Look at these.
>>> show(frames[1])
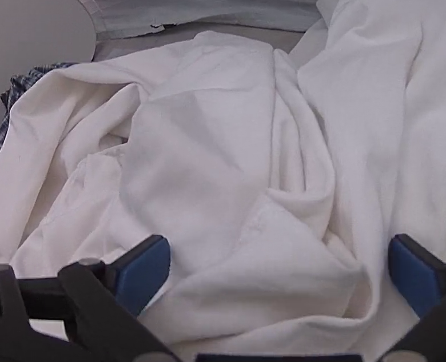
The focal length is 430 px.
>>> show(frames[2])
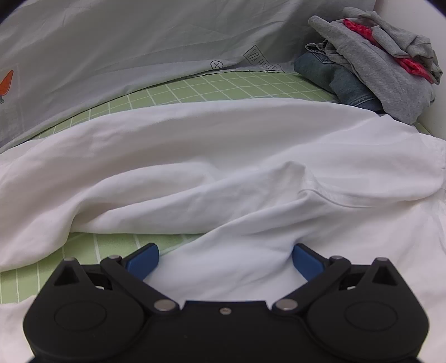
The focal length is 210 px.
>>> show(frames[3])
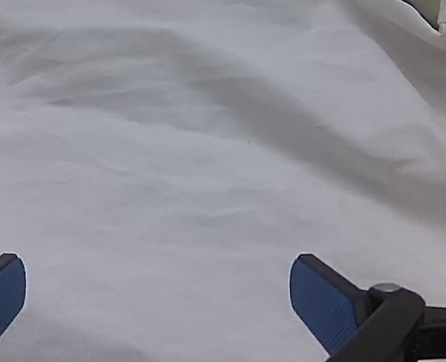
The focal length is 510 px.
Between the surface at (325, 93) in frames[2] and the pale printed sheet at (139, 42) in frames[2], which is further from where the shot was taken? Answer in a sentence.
My answer is the surface at (325, 93) in frames[2].
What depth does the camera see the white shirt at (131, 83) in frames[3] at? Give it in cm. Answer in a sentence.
Its depth is about 22.6 cm.
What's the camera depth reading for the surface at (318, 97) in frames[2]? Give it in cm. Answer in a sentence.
I'd estimate 35.2 cm.
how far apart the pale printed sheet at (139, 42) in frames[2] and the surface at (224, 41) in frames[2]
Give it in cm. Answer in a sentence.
They're about 17.6 cm apart.
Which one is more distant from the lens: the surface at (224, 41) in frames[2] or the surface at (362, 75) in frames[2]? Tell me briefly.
The surface at (224, 41) in frames[2], by depth.
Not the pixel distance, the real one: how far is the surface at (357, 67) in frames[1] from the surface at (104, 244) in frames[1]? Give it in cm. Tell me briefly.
Straight line: 14.6 cm.
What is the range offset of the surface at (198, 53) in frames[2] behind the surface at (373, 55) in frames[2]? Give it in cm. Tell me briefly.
Roughly 13.4 cm farther from the camera.
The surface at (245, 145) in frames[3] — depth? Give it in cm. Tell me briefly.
Depth: 21.9 cm.
